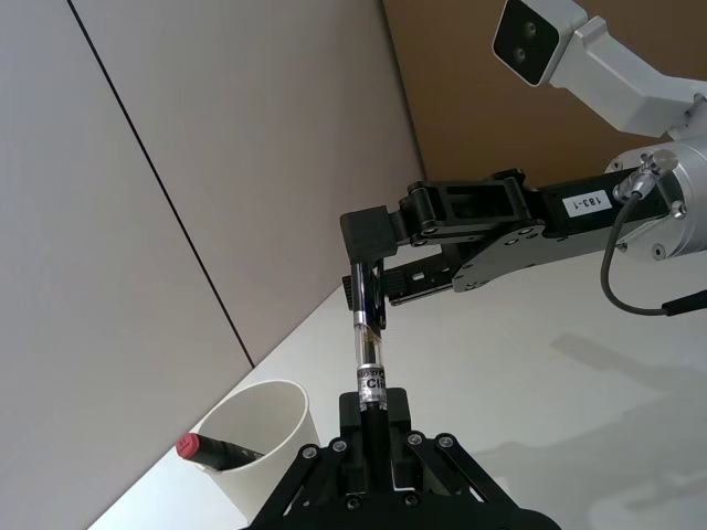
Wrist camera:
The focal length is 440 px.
Input: How much distance separates the camera from point x=204, y=502?
A) 40.3 centimeters
B) 20.0 centimeters
Output: A
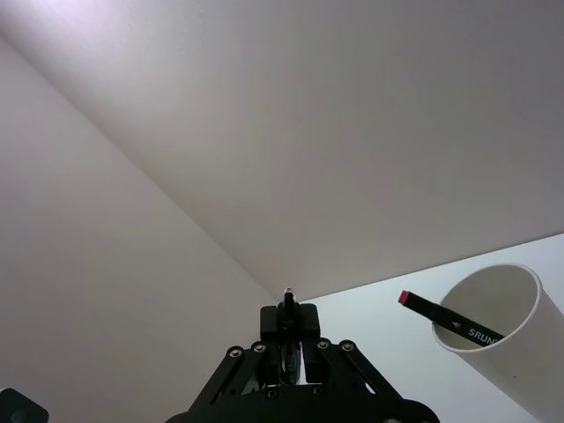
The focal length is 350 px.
Input: How much distance separates the camera from point x=255, y=281?
A) 27.9 centimeters
B) 53.0 centimeters
C) 100.5 centimeters
Output: C
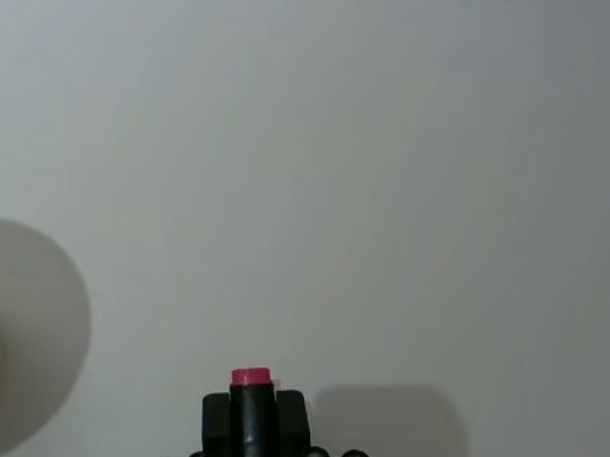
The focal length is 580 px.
Input: How much distance separates the camera from point x=609, y=291?
A) 3.1 centimeters
B) 6.2 centimeters
C) 25.3 centimeters
D) 12.5 centimeters
Output: C
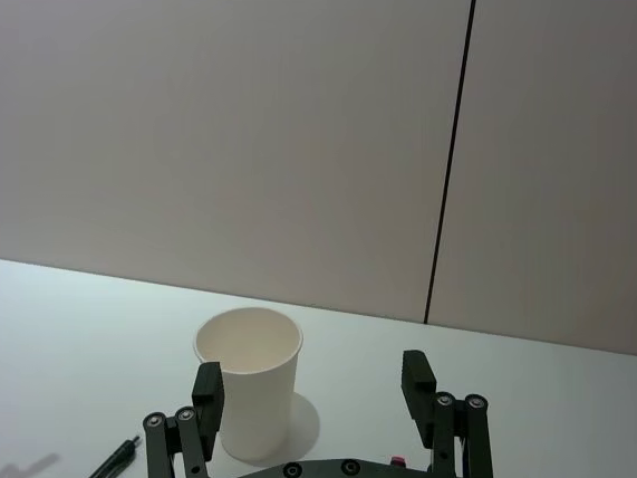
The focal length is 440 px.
Input: How much distance separates the camera from point x=321, y=137?
A) 49.7 centimeters
B) 69.8 centimeters
Output: A
